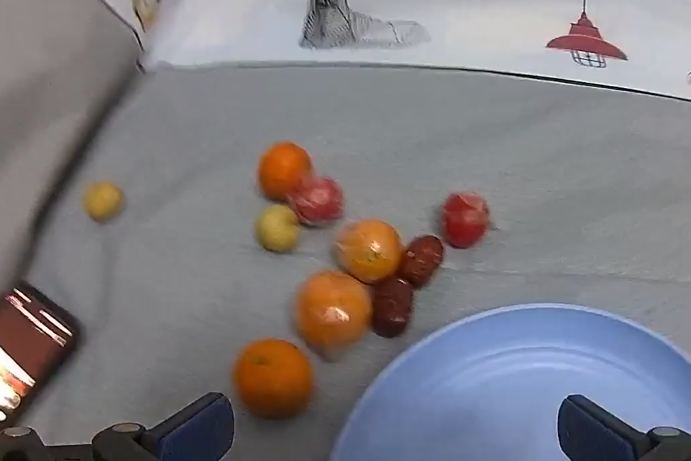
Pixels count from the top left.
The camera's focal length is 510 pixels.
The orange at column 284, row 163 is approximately 4 centimetres in width.
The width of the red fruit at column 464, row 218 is 3 centimetres.
